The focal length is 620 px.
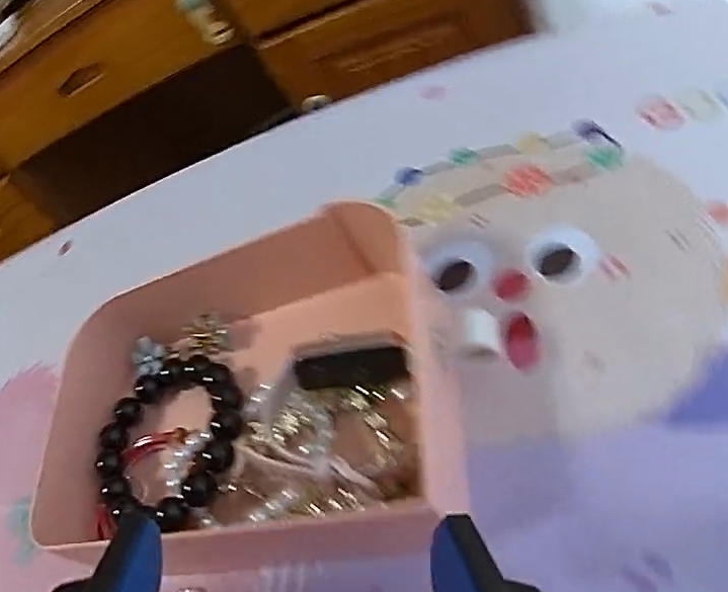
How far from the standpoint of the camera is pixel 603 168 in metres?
0.267

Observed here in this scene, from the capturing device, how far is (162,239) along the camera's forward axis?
0.379 meters

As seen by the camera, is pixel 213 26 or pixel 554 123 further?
pixel 213 26

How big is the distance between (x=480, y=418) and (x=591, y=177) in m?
0.125

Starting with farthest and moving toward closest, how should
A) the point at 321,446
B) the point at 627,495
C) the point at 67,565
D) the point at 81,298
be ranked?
the point at 81,298 > the point at 67,565 > the point at 321,446 > the point at 627,495

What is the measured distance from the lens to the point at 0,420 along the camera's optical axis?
349 millimetres

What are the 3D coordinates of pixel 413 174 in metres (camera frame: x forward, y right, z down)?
(0.316, 0.026, -0.063)

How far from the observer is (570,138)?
286 mm

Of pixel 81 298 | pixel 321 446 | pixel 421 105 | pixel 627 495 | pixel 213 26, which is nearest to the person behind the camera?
pixel 627 495

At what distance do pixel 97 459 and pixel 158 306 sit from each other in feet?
0.260

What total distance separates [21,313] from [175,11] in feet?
1.642

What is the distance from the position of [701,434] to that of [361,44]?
0.716m

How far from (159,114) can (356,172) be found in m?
1.078

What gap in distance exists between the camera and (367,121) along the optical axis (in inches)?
14.18

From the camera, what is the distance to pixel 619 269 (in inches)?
9.21

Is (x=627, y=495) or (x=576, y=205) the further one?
(x=576, y=205)

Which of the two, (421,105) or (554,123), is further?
(421,105)

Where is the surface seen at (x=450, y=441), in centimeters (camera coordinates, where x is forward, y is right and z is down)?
(19.9, 2.9, 4.7)

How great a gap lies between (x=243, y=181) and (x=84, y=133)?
2.914 feet

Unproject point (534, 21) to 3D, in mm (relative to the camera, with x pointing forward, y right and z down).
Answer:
(667, 206, -327)

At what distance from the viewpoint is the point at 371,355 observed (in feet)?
0.740

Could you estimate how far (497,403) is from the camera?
22.3cm

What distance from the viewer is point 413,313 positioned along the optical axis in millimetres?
200
